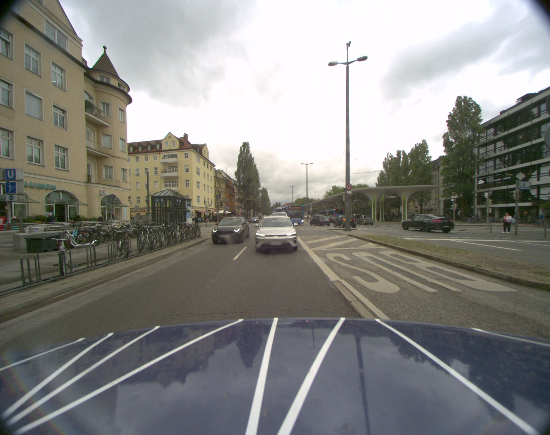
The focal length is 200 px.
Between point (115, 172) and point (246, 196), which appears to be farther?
point (246, 196)

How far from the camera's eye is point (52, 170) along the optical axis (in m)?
17.9

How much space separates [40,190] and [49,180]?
1.13 meters

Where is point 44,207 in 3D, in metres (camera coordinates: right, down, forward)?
(-20.03, -0.85, 17.28)

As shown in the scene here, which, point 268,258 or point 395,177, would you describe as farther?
point 395,177

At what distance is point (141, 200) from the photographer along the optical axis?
50522 millimetres

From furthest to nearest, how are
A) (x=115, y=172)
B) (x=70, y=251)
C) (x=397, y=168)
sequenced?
(x=397, y=168)
(x=115, y=172)
(x=70, y=251)

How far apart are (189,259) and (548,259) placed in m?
13.0

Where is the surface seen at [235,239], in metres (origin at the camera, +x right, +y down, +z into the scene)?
(-2.18, 1.20, 10.91)

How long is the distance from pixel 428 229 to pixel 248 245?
1567 centimetres

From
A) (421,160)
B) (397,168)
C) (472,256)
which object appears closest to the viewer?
(472,256)

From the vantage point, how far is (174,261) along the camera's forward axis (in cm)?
763

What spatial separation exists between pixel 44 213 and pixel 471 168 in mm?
66444

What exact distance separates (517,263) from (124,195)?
3340cm

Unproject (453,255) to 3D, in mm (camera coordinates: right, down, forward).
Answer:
(6061, 1304, 6695)

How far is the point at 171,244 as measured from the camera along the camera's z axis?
38.7 ft

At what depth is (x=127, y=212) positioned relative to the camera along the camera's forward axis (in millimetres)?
25808

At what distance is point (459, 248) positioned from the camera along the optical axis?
8.98 meters

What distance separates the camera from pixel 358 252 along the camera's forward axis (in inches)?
326

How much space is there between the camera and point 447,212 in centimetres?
5845

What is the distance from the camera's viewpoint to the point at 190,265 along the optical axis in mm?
6989

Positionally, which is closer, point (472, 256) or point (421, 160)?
point (472, 256)

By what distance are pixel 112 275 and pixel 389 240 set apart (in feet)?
38.6
